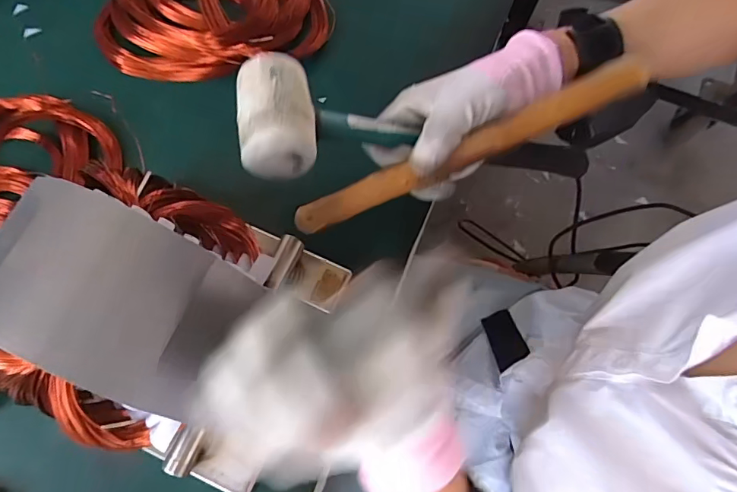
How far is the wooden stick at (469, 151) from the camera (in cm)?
31.7
